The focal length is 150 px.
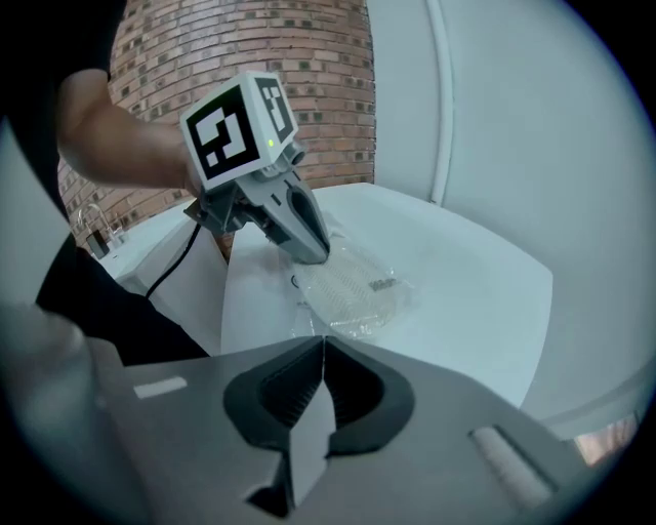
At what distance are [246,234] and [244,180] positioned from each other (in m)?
0.279

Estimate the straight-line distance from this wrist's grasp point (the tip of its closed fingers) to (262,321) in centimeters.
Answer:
9.1

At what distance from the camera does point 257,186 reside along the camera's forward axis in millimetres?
115

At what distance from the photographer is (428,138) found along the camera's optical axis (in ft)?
1.363

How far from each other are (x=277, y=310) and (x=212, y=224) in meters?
0.124

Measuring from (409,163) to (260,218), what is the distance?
68.2 cm

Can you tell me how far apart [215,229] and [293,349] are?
0.157 m

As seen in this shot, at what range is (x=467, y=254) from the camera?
0.230 m

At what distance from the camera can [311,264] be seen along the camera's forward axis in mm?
195

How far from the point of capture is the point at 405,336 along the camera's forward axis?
13.7 centimetres

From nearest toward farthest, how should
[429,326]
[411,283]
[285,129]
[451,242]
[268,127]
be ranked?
[268,127] → [285,129] → [429,326] → [411,283] → [451,242]

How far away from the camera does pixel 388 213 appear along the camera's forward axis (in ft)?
1.275

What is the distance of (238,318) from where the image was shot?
0.170 m

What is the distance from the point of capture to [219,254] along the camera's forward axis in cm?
67.7

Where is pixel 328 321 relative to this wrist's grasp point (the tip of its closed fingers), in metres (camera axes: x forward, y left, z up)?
(0.032, -0.008, -0.004)

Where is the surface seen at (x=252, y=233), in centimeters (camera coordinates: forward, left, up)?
(34.9, 17.9, 6.6)

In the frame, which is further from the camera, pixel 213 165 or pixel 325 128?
pixel 325 128

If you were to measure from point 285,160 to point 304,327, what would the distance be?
6.73 inches

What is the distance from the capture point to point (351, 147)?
0.659 meters

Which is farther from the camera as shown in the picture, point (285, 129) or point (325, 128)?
point (325, 128)

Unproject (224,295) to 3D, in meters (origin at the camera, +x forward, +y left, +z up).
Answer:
(0.200, 0.150, -0.051)

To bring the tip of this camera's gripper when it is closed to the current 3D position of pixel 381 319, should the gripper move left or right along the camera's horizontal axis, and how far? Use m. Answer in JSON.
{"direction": "right", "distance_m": 0.058}

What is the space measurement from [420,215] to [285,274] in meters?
0.376

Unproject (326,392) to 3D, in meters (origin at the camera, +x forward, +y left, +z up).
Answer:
(0.113, 0.001, -0.117)

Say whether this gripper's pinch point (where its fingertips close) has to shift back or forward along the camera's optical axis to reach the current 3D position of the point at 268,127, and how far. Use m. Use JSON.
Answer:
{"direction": "back", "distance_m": 0.027}

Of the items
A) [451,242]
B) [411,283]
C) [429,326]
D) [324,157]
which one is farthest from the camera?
[324,157]
